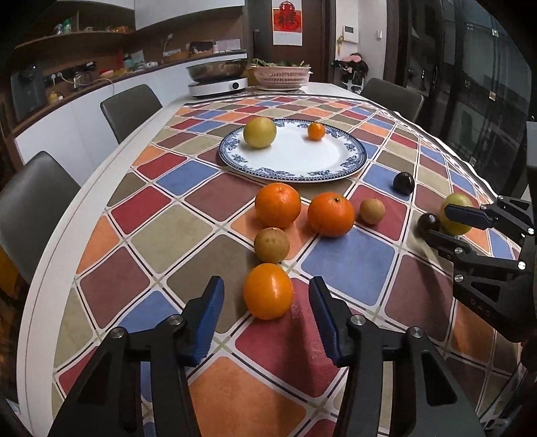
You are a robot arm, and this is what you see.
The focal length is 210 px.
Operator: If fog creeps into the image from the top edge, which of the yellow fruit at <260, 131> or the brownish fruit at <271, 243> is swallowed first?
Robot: The yellow fruit.
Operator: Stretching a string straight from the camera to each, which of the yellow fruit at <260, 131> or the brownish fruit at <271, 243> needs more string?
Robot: The yellow fruit.
